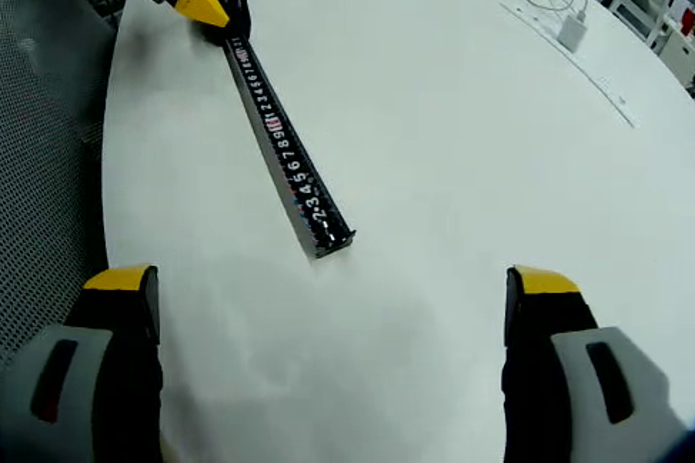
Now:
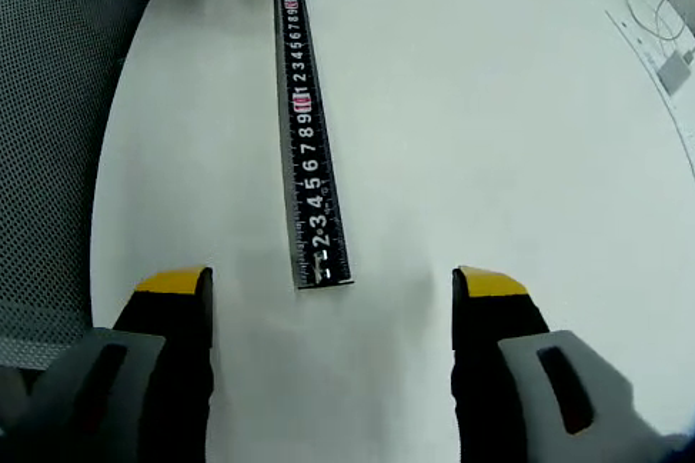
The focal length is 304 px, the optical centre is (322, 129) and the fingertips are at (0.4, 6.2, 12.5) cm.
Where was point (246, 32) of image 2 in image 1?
[209, 83]
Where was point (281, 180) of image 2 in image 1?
[280, 203]
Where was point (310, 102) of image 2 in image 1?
[279, 122]
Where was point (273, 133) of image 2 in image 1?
[259, 167]
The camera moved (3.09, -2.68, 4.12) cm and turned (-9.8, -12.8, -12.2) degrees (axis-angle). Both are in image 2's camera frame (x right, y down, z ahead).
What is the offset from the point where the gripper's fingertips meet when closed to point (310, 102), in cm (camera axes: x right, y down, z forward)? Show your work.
In image 1: (279, 122)
Lens distortion: small
Without the rotation = (279, 122) rotated by (9.8, 12.8, 12.2) degrees = (355, 68)
Disparity in x = 355 - 310 = 45 px
Pixels from centre = 355 - 322 = 33 px
Depth = (focal length * move right - pixels from centre * move ahead) / disparity = (304 * 3.09 - 33 * 4.12) / 45 = (939.36 - 135.96) / 45 = 803.4 / 45 = 17.9 cm
Right of the camera = (x - centre x) * depth / focal length = (310 - 322) * 17.9 / 304 = -0.7 cm
Down from the camera = (y - centre y) * depth / focal length = (102 - 129) * 17.9 / 304 = -1.6 cm
Offset = (right, down, depth) - fingertips = (-0.7, -1.6, 17.9) - (0.4, 6.2, 12.5) = (-1.1, -7.8, 5.4) cm
Is that point where the fingertips would close? no
